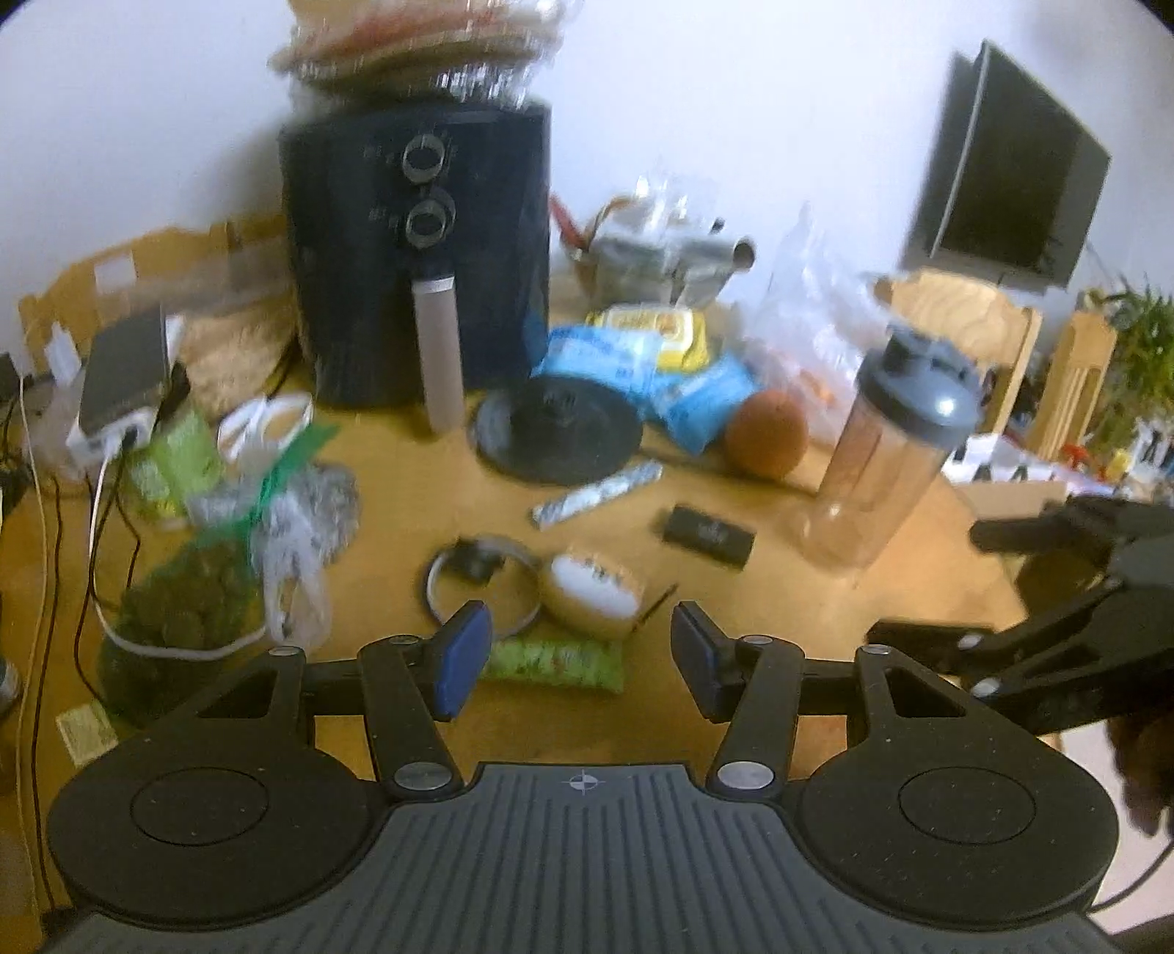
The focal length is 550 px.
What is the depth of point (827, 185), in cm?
87.0
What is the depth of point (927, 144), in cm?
83.6
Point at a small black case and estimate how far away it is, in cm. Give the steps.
Pixel: (690, 528)
Edge pixels: (668, 521), (750, 551)
Apparent size = sqrt((750 - 668)**2 + (551 - 521)**2) = 87 px
Physical size ~ 6.9 cm
Depth = focal length * physical size / apparent size = 550 * 6.9 / 87 = 43.6 cm
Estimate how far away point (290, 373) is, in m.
0.548
